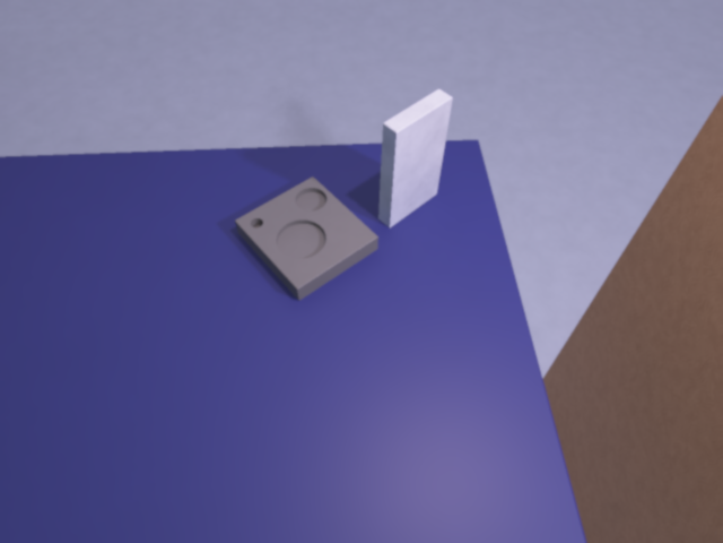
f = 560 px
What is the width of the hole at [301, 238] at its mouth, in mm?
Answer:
52 mm
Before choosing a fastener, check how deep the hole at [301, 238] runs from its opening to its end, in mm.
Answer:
6 mm
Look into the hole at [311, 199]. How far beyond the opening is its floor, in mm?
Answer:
7 mm
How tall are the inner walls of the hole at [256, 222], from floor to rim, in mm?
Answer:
12 mm
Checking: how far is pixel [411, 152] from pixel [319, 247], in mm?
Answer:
135 mm
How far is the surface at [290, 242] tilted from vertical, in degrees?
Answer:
90 degrees
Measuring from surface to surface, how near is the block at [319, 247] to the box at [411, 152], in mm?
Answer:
28 mm
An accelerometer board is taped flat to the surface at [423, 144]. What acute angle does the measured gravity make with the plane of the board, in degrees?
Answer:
0 degrees
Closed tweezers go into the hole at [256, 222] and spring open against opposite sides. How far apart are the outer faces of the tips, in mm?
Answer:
13 mm
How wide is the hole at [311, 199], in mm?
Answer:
35 mm
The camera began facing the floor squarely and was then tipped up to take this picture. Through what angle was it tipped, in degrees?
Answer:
36 degrees
